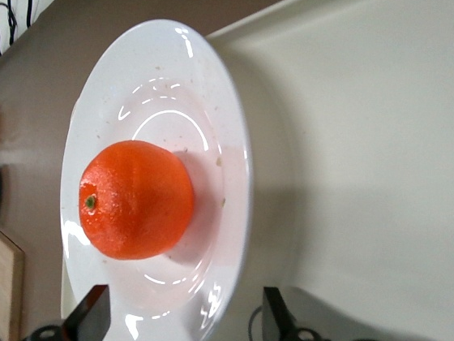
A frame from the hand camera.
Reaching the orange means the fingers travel 2.7 cm to the left, 5.1 cm up and 0.2 cm forward.
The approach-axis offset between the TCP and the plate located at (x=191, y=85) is 3.4 cm.
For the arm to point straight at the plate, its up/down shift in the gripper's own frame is 11.4 cm up.
